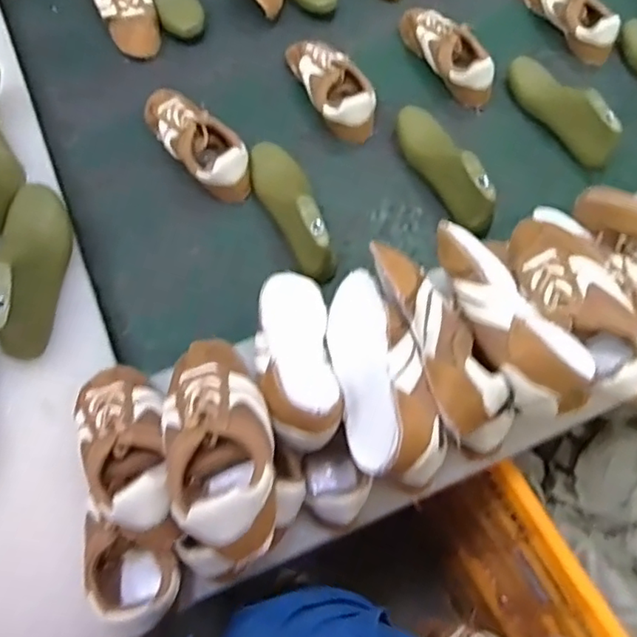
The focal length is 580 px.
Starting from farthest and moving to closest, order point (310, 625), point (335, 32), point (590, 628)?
1. point (335, 32)
2. point (590, 628)
3. point (310, 625)

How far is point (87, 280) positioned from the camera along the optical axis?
0.729 metres

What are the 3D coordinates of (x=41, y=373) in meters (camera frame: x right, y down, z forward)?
(-0.309, 0.061, 0.651)

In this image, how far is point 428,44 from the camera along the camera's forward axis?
94.6cm

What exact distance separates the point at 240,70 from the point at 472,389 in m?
0.671

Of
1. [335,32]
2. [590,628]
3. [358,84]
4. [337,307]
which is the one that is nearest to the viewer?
[337,307]

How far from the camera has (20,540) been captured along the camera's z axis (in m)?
0.584

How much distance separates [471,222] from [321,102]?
29.4 cm

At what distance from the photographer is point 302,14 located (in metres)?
1.013

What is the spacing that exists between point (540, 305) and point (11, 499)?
0.582m

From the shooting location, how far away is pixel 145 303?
2.487 ft

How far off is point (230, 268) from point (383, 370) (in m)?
0.316

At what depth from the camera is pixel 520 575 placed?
2.875 feet

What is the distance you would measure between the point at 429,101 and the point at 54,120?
58.2 cm

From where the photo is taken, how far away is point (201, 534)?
0.442 m

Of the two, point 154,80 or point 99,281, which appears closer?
point 99,281

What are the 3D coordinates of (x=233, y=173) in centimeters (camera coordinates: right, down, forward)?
(-11.6, -20.0, 80.2)

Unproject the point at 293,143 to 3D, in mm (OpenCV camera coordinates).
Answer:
(-37, -262, 873)

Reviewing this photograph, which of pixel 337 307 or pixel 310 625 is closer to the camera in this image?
pixel 310 625

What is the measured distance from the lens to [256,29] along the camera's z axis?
0.994 meters

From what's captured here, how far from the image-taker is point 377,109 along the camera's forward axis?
0.911 m

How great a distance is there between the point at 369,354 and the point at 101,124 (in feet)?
1.965

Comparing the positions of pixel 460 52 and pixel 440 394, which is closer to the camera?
pixel 440 394
